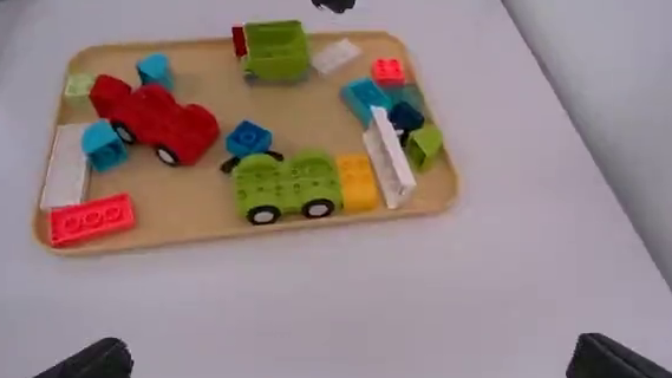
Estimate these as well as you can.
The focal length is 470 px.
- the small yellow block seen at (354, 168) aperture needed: 3.1 centimetres
